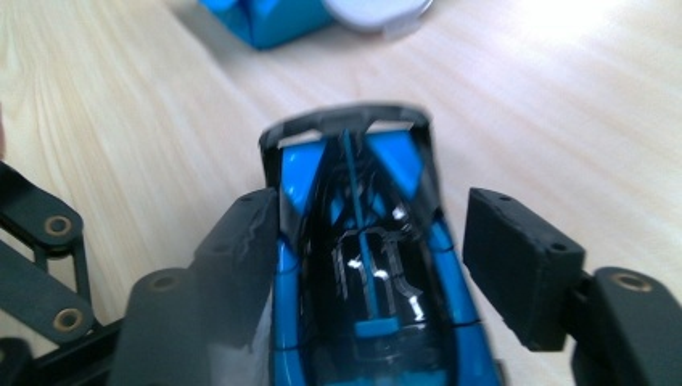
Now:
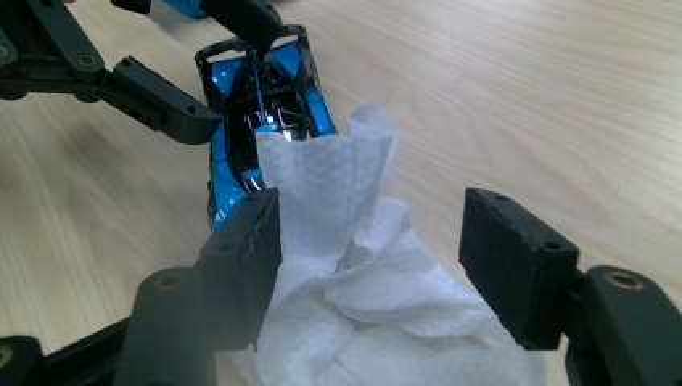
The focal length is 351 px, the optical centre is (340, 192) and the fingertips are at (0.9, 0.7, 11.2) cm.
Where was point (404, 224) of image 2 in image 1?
out of view
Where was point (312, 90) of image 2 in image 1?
[438, 225]
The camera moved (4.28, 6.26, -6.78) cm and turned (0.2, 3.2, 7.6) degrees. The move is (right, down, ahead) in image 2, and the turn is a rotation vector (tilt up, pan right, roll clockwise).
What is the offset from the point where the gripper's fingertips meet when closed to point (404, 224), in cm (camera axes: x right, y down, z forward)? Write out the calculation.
In image 1: out of view, so can't triangulate
Estimated depth ≈ 15.2 cm
Right of the camera = (x − centre x) × depth / focal length = (404 − 340) × 15.2 / 351 = 2.8 cm
Down from the camera = (y − centre y) × depth / focal length = (224 − 192) × 15.2 / 351 = 1.4 cm
From the fingertips = (right, down, depth) − fingertips = (2.8, 1.4, 15.2) − (0.9, 0.7, 11.2) = (1.9, 0.7, 4.0) cm
Would the fingertips close on that exact spot? no
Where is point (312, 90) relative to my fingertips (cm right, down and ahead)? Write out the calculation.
In image 1: (438, 225)
Lens distortion: small
Without the rotation = (438, 225) rotated by (-0.2, -3.2, -7.6) degrees = (421, 214)
Shift in y = 214 − 90 = 124 px
Pixels from centre = 214 − 192 = 22 px
Depth = (focal length × move down − pixels from centre × move ahead) / shift = (351 × 6.26 − 22 × (-6.78)) / 124 = (2197.26 − (-149.16)) / 124 = 2346.42 / 124 = 18.9 cm
Right of the camera = (x − centre x) × depth / focal length = (312 − 340) × 18.9 / 351 = -1.5 cm
Down from the camera = (y − centre y) × depth / focal length = (90 − 192) × 18.9 / 351 = -5.5 cm
From the fingertips = (right, down, depth) − fingertips = (-1.5, -5.5, 18.9) − (0.9, 0.7, 11.2) = (-2.4, -6.2, 7.7) cm
Would the fingertips close on that exact spot? no
